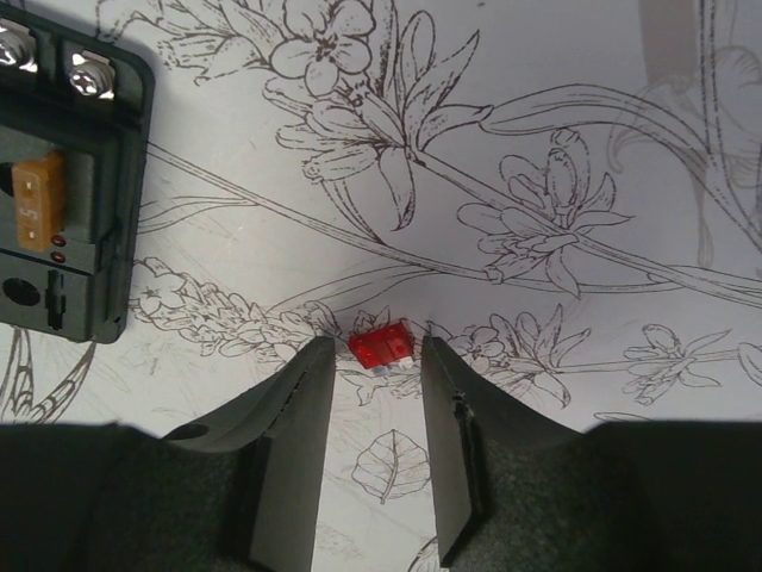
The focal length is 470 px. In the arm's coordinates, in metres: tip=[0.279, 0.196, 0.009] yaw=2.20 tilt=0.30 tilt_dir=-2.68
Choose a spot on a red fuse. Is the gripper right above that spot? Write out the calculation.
Red fuse: at (382, 348)
Spot straight below the gripper: (366, 345)
Error right in the picture ≈ 0.005 m
Error up in the picture ≈ -0.001 m
Picture right, in the arm's axes = (cos(yaw), sin(yaw)) = (cos(2.20), sin(2.20)) = (-0.589, 0.808)
Picture up, in the arm's axes = (-sin(yaw), cos(yaw)) = (-0.808, -0.589)
Move = error right · picture right + error up · picture up = 0.005 · (-0.589, 0.808) + (-0.001) · (-0.808, -0.589) = (-0.002, 0.005) m
Target = tip + move = (0.279, 0.196) + (-0.002, 0.005) = (0.277, 0.201) m
Length of the move = √((-0.002)² + 0.005²) = 0.005 m
Lined up (within 0.02 m)? 0.005 < 0.02, so yes
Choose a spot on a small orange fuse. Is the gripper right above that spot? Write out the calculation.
Small orange fuse: at (41, 178)
Spot straight below the gripper: (366, 345)
Error right in the picture ≈ -0.061 m
Error up in the picture ≈ 0.066 m
Picture right, in the arm's axes = (cos(yaw), sin(yaw)) = (cos(2.20), sin(2.20)) = (-0.589, 0.808)
Picture up, in the arm's axes = (-sin(yaw), cos(yaw)) = (-0.808, -0.589)
Move = error right · picture right + error up · picture up = -0.061 · (-0.589, 0.808) + 0.066 · (-0.808, -0.589) = (-0.017, -0.088) m
Target = tip + move = (0.279, 0.196) + (-0.017, -0.088) = (0.262, 0.108) m
Length of the move = √((-0.017)² + (-0.088)²) = 0.090 m
Lined up (within 0.02 m)? 0.090 ≥ 0.02, so no
